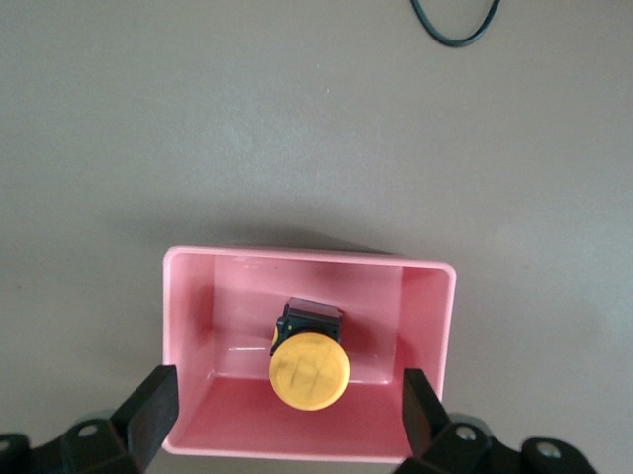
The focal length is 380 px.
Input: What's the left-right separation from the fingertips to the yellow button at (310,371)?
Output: 0.7 cm right
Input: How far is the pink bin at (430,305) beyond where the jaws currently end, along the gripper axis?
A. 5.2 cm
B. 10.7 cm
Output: A
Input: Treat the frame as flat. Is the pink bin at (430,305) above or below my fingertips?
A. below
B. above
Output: B
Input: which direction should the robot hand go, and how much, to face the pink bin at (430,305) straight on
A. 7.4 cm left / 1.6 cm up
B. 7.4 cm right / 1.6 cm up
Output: B
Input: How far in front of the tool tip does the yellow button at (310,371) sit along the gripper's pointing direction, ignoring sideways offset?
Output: 1.6 cm
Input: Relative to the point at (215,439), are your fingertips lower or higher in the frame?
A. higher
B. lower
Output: A
